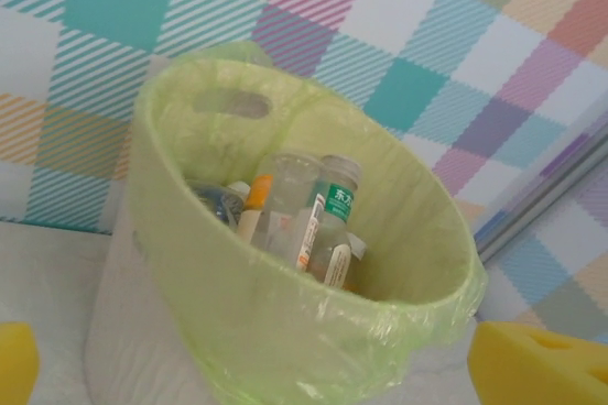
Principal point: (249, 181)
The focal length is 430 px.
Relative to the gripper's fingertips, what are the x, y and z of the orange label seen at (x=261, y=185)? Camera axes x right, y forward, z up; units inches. (0.3, 8.8, 1.3)
